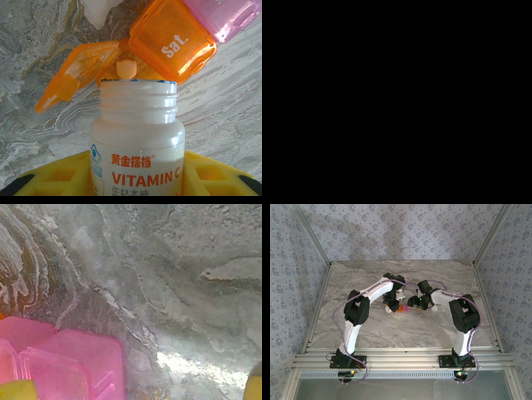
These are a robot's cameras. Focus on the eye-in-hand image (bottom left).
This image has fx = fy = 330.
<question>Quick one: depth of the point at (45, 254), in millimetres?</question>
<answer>117</answer>
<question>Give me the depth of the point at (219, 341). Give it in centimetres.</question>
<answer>9.5</answer>
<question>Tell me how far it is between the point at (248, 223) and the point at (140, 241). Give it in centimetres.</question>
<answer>3.2</answer>
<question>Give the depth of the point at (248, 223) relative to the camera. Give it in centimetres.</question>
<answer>8.0</answer>
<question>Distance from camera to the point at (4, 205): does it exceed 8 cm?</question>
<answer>Yep</answer>
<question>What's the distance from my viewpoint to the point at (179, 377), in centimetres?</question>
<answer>10.6</answer>
